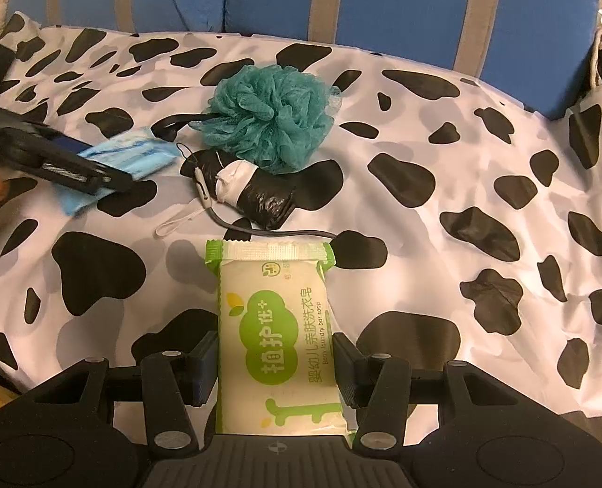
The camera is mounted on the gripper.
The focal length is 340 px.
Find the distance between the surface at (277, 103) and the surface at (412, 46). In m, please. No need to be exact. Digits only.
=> 0.29
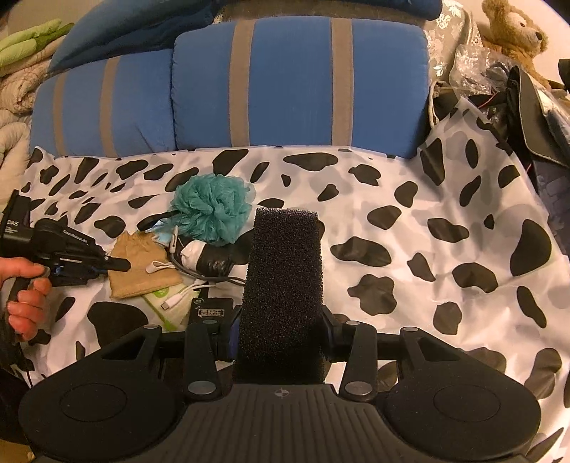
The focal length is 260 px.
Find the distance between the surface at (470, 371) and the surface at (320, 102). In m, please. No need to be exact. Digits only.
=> 0.54
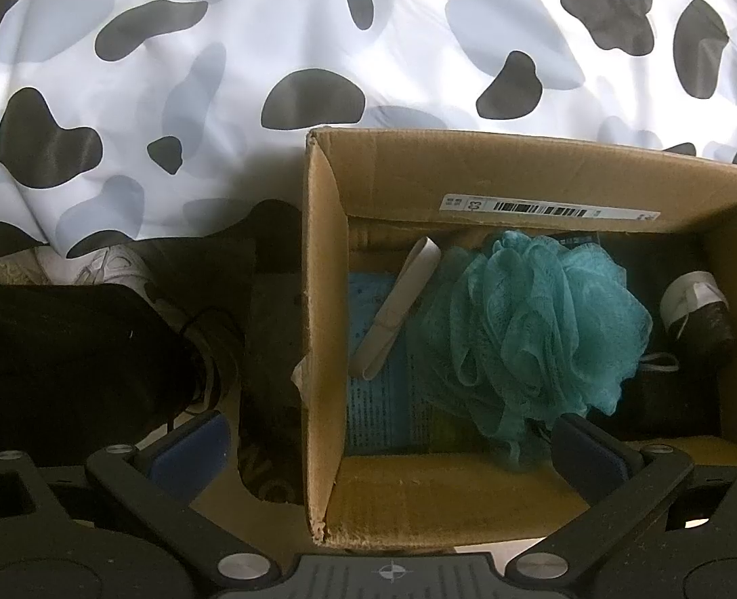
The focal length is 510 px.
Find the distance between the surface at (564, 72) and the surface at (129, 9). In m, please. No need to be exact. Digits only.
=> 0.24
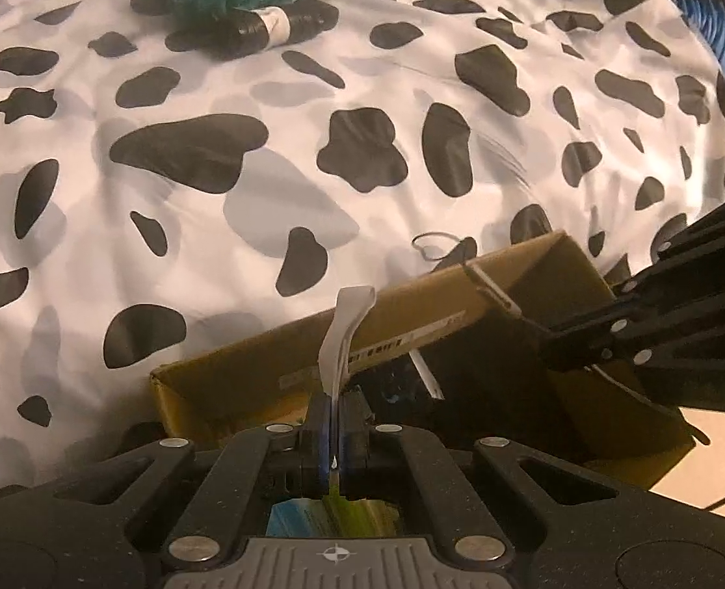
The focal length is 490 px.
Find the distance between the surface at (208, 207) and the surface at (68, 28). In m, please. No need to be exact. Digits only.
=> 0.29
